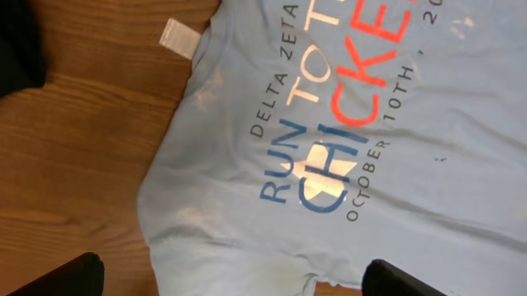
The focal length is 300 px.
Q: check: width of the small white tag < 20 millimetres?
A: no
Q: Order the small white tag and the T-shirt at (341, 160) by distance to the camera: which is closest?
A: the small white tag
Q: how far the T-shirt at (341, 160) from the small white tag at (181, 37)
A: 216 millimetres
